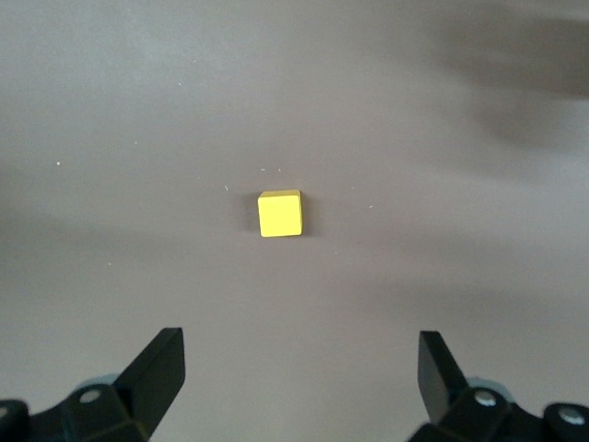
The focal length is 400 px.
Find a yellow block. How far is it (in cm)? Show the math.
Location: (280, 208)
Edge pixels: (259, 214), (301, 212)
Span in pixels = √((301 - 259)² + (214 - 212)²) = 42 px
Physical span ≈ 5.0 cm
Distance from the camera = focal length · physical span / span in pixels = 400 · 5.0 / 42 = 47.6 cm
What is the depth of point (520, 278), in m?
0.559
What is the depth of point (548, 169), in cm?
53.3
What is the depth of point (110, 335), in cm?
56.1
